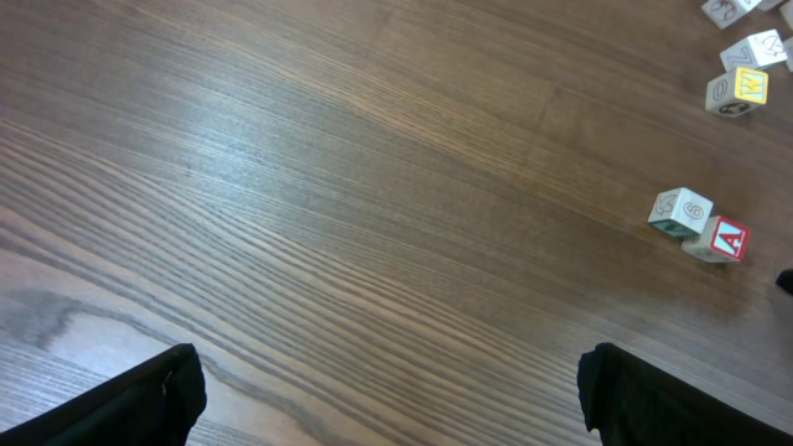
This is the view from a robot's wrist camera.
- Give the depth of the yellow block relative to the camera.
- 34.8 centimeters
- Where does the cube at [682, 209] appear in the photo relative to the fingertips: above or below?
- above
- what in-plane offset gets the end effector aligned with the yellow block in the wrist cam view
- right: 30.9 centimeters, then up: 3.3 centimeters
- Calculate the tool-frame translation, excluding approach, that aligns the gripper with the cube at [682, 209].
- right: 23.4 centimeters, then down: 6.1 centimeters
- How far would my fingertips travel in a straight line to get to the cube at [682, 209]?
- 33.3 centimeters
